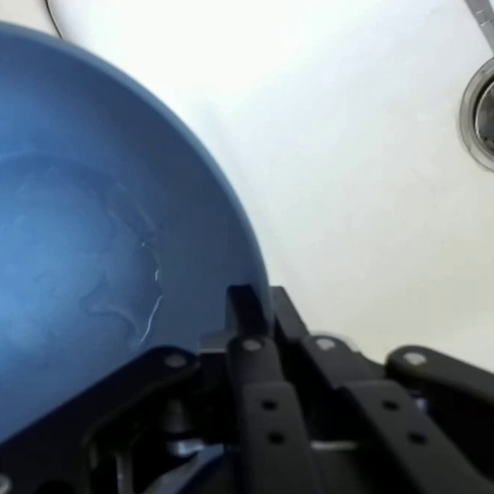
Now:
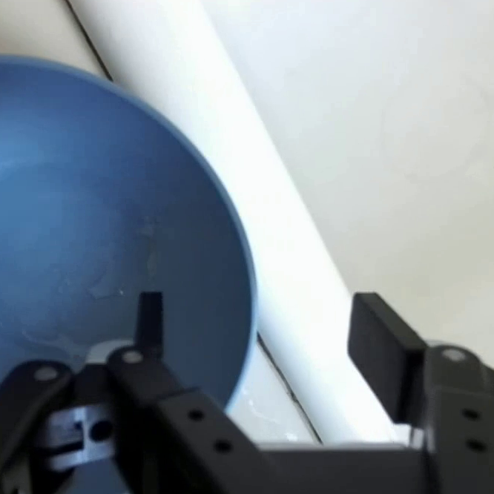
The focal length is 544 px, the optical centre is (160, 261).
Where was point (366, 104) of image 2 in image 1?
[332, 187]
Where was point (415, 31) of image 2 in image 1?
[371, 133]
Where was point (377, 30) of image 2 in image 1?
[340, 131]
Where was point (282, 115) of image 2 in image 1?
[264, 192]
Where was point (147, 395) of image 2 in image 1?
on the gripper
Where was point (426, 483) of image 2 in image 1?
on the gripper
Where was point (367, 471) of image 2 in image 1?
on the gripper
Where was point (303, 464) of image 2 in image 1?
on the gripper
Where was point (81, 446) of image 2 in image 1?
on the gripper
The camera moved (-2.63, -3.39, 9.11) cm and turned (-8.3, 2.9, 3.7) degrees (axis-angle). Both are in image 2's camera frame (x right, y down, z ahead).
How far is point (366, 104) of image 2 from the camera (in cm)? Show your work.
In image 1: (332, 187)
Lens distortion: small
Corrected for the turn = (332, 187) rotated by (8.3, -2.9, -3.7) degrees = (299, 96)
Disparity in x = 299 - 366 = -67 px
Pixels from centre = 299 - 160 = 139 px
Depth = (focal length · move right - pixels from centre · move ahead) / disparity = (544 · (-2.63) - 139 · 9.11) / (-67) = (-1430.72 - 1266.29) / (-67) = -2697.01 / (-67) = 40.3 cm
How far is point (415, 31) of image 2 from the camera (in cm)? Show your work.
In image 1: (371, 133)
Lens distortion: small
Corrected for the turn = (371, 133) rotated by (8.3, -2.9, -3.7) degrees = (338, 36)
Disparity in x = 338 - 415 = -77 px
Pixels from centre = 338 - 160 = 178 px
Depth = (focal length · move right - pixels from centre · move ahead) / disparity = (544 · (-2.63) - 178 · 9.11) / (-77) = (-1430.72 - 1621.58) / (-77) = -3052.3 / (-77) = 39.6 cm
